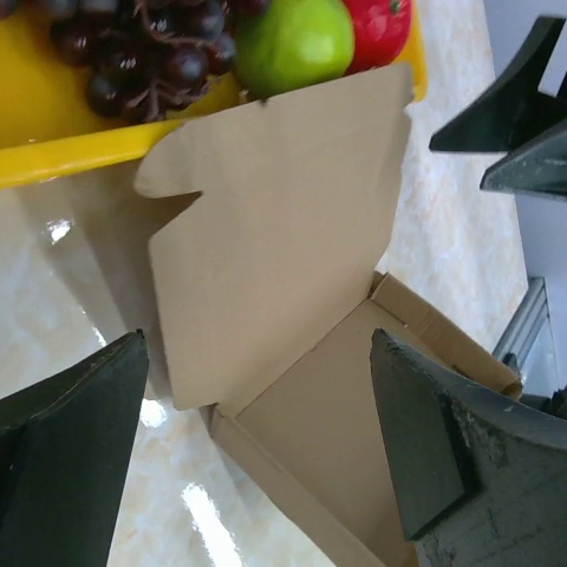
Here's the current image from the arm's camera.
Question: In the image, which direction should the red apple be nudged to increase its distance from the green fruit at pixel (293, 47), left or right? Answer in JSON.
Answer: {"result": "right"}

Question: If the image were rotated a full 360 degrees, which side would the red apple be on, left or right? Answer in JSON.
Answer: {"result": "right"}

